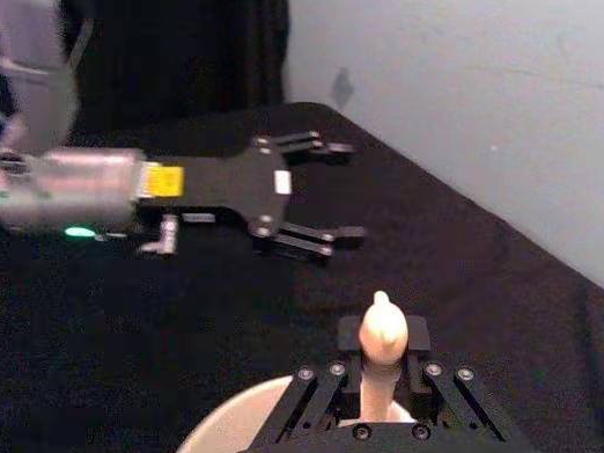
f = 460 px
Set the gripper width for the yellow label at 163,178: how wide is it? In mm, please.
About 22 mm across.

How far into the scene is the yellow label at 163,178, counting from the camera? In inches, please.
11.7 in from the camera.

